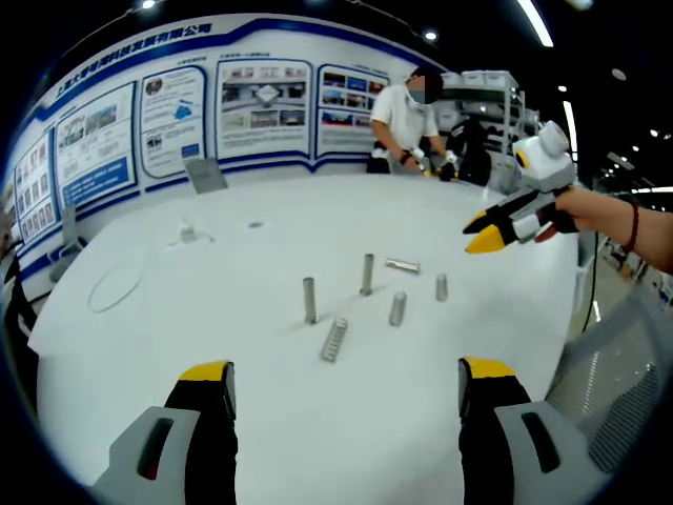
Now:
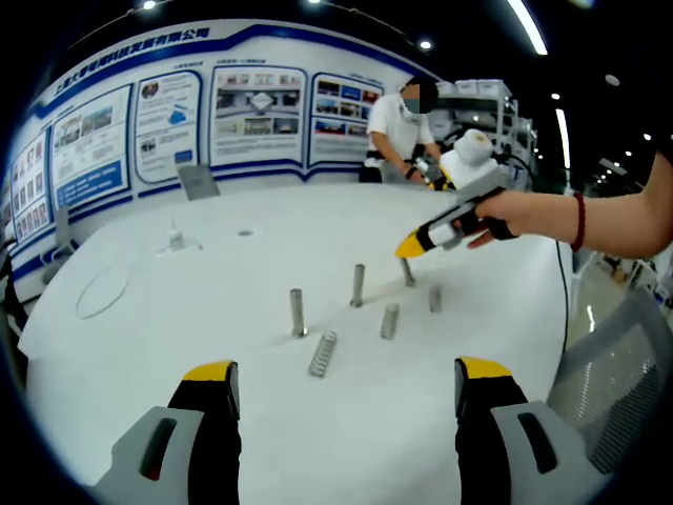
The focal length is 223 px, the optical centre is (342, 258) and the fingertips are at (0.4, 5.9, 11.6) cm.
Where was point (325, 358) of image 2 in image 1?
[336, 344]
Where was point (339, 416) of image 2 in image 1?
[348, 399]
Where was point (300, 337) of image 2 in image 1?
[312, 324]
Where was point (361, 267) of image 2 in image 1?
[370, 257]
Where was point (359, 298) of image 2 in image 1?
[368, 286]
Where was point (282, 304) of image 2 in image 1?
[295, 293]
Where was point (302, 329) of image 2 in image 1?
[314, 316]
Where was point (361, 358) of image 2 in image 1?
[369, 345]
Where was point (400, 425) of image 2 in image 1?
[406, 410]
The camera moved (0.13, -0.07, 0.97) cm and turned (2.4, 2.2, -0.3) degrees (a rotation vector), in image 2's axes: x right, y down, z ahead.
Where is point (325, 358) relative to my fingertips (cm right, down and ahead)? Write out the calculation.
Same point in image 1: (336, 344)
Lens distortion: small
Corrected for the turn = (336, 344) rotated by (-2.4, -2.2, 0.3) degrees = (327, 355)
Shift in y = 355 − 358 = -3 px, too small to triangulate
Depth by eye ≈ 20.3 cm
Right of the camera ≈ -1.7 cm
Down from the camera ≈ 9.9 cm
Offset = (right, down, depth) − fingertips = (-1.7, 9.9, 20.3) − (0.4, 5.9, 11.6) = (-2.1, 4.0, 8.7) cm
Would closing now pinch that exact spot? no
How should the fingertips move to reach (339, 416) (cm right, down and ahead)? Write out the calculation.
Same point in image 1: (348, 399)
Lens distortion: too large to triangulate
Depth by eye ≈ 15.1 cm
Right of the camera ≈ -0.3 cm
Down from the camera ≈ 13.0 cm
Offset = (right, down, depth) − fingertips = (-0.3, 13.0, 15.1) − (0.4, 5.9, 11.6) = (-0.7, 7.1, 3.5) cm
Would closing now pinch that exact spot? no
